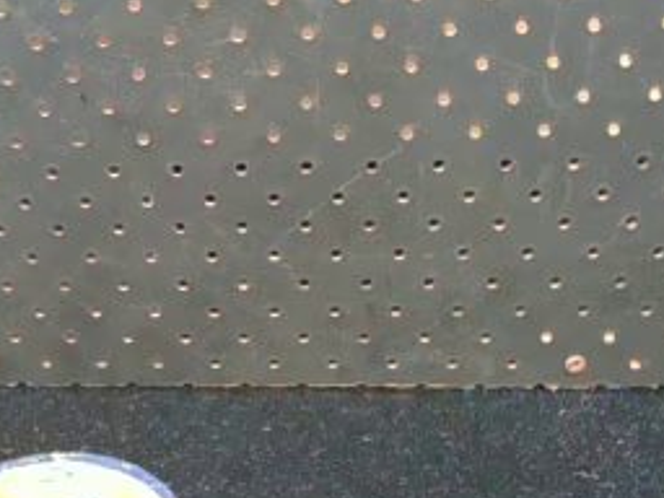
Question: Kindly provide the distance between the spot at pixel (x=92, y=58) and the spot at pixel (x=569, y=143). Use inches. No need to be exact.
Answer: Around 7 inches, point to point.

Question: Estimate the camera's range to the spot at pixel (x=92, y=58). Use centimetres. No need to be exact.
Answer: Looks like 32 centimetres.

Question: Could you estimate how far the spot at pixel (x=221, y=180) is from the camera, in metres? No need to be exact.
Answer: It's 0.34 metres away.

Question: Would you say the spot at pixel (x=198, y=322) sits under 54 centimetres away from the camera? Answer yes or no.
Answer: yes

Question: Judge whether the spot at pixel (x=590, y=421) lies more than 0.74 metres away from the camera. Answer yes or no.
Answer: no

